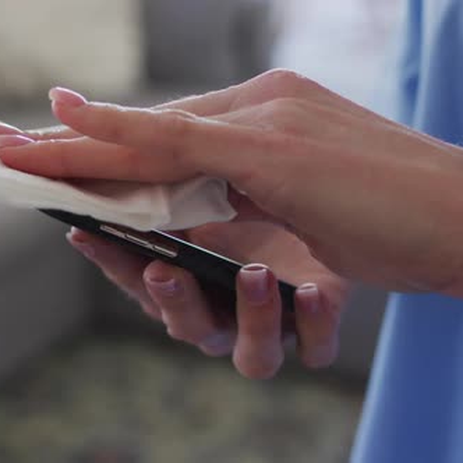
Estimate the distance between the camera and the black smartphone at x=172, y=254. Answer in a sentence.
The camera is 61.2 centimeters from the black smartphone at x=172, y=254.

